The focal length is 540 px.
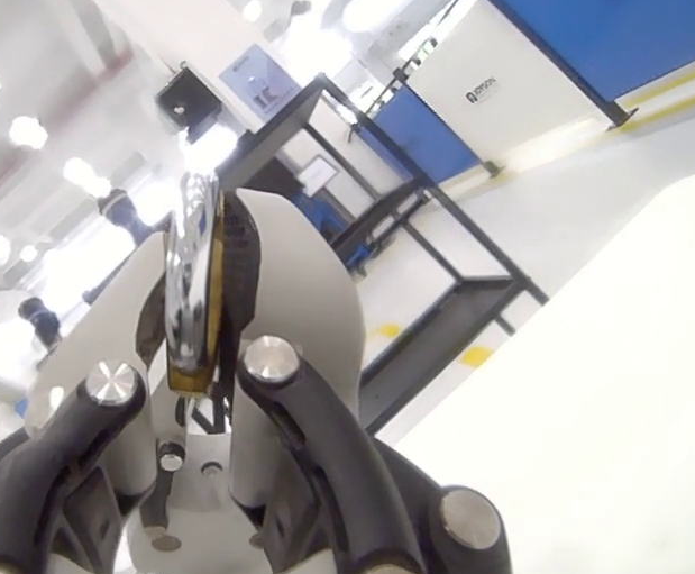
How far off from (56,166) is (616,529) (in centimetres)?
578.9

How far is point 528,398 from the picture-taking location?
0.547 m

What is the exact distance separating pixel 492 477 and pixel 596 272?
28.7 centimetres

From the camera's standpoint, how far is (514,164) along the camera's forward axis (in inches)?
155.81

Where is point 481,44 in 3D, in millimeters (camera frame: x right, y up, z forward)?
(785, 1436, 3336)

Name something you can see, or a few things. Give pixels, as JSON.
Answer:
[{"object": "padlock", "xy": [190, 315]}]

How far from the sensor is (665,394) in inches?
16.95

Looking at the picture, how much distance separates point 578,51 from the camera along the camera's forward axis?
9.905 feet

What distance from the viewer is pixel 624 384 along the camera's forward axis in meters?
0.471

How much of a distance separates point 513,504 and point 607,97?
10.400 ft

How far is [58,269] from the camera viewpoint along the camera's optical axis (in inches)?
214.89

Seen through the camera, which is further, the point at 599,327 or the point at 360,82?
the point at 360,82

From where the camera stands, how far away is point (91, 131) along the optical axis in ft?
16.634

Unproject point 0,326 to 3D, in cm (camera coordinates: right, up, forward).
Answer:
(-380.4, -47.6, 534.9)

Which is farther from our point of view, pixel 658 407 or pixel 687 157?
pixel 687 157

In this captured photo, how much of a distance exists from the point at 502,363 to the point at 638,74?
2.824m

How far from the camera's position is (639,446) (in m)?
0.407

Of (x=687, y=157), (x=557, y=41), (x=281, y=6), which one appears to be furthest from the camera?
(x=281, y=6)
